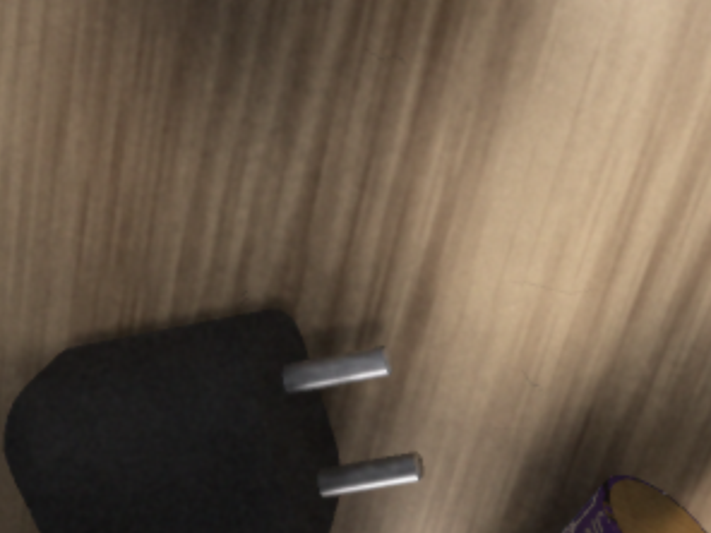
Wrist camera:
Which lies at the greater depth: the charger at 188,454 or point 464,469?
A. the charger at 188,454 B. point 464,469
B.
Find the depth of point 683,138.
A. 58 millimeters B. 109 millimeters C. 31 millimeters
B.
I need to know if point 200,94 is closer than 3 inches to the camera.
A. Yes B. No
B.
